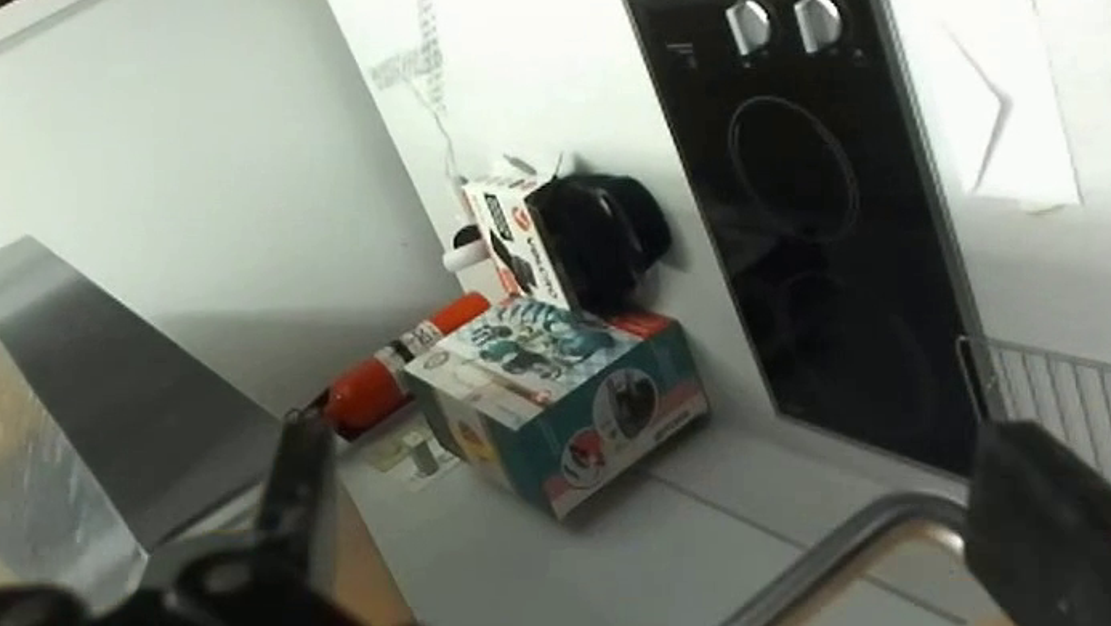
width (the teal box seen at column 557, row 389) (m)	0.290
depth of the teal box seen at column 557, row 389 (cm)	132.5
